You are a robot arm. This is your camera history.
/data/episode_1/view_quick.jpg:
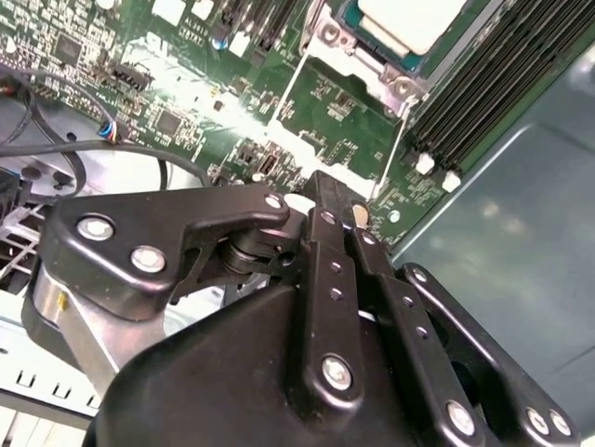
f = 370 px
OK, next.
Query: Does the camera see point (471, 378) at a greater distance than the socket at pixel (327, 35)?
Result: no
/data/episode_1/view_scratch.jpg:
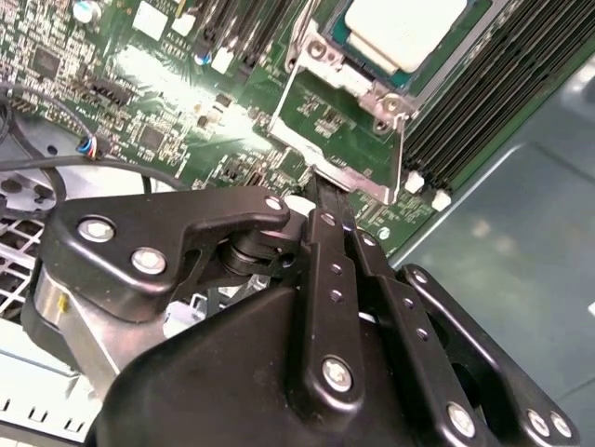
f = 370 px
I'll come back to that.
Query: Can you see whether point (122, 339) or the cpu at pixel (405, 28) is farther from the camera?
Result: the cpu at pixel (405, 28)
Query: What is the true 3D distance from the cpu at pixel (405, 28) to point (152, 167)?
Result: 14.9 cm
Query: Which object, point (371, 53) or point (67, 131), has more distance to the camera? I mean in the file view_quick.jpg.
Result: point (67, 131)
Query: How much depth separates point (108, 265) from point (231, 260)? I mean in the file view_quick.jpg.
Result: 4.5 cm
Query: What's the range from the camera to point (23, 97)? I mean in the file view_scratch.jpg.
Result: 18.8 cm
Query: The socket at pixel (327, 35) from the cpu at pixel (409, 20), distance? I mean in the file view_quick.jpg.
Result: 3.9 cm
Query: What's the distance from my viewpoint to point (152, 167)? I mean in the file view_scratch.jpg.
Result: 20.9 cm
